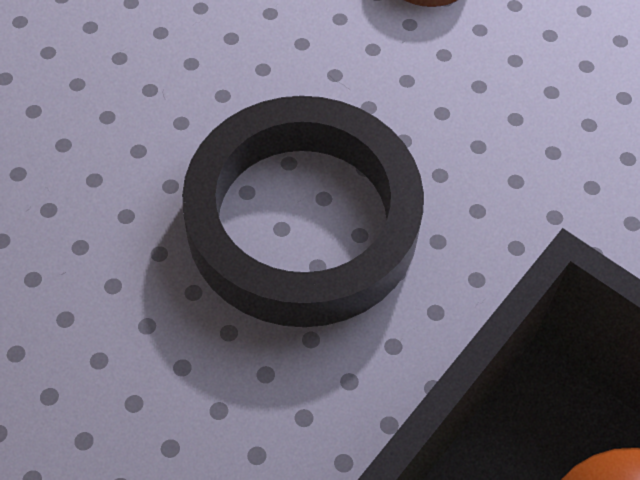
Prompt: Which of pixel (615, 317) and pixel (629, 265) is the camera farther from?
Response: Pixel (629, 265).

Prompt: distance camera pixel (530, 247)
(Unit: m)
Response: About 0.503 metres.

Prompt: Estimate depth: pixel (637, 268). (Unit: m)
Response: About 0.499 metres.

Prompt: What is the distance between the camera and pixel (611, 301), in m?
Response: About 0.416 metres.

